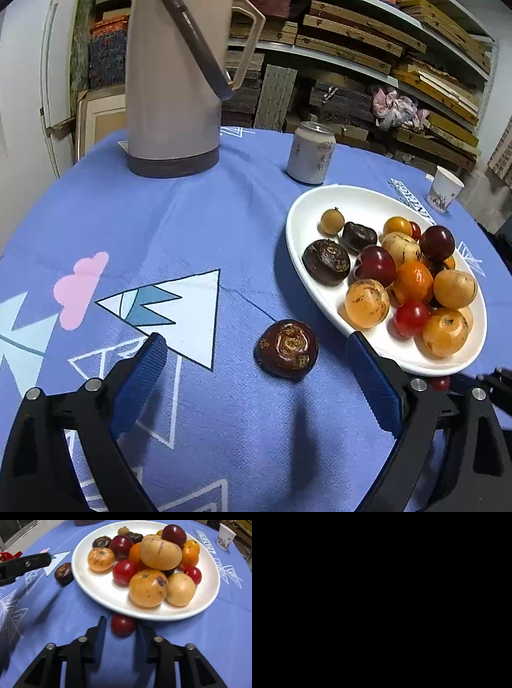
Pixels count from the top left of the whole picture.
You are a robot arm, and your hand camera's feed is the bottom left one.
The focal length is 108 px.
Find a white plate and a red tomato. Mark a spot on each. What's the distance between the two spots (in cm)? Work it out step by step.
White plate: pixel (93, 582), depth: about 14.9 cm
Red tomato: pixel (123, 624), depth: about 10.4 cm
Offset across the image: about 6.1 cm
Depth offset = 14.9 - 10.4 = 4.5 cm
Distance = sqrt(offset across the image^2 + depth offset^2) = sqrt(6.1^2 + 4.5^2) = 7.6 cm
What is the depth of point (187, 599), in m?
0.106
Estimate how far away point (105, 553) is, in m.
0.147
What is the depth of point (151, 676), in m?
0.087
